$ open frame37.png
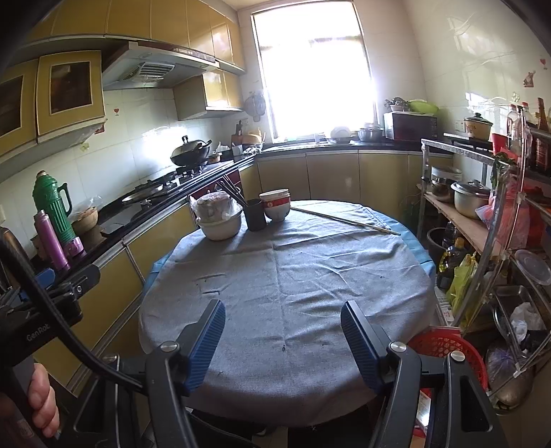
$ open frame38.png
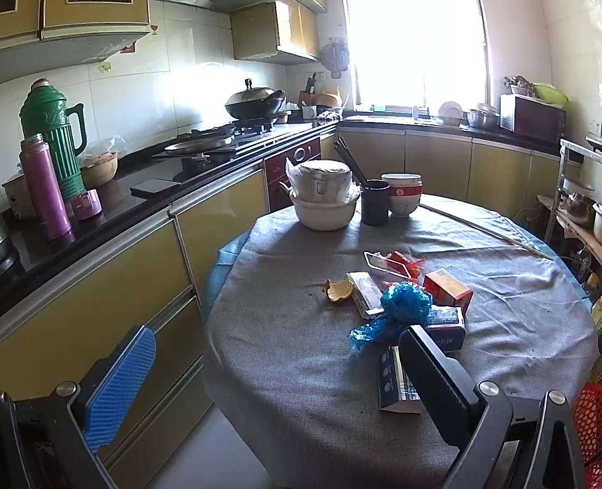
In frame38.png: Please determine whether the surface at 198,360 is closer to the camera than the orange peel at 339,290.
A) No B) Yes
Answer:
A
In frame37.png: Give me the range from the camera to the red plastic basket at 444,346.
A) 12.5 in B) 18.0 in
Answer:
A
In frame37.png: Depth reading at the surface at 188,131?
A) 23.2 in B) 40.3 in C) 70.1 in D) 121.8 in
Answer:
C
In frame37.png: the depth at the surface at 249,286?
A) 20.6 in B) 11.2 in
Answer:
A
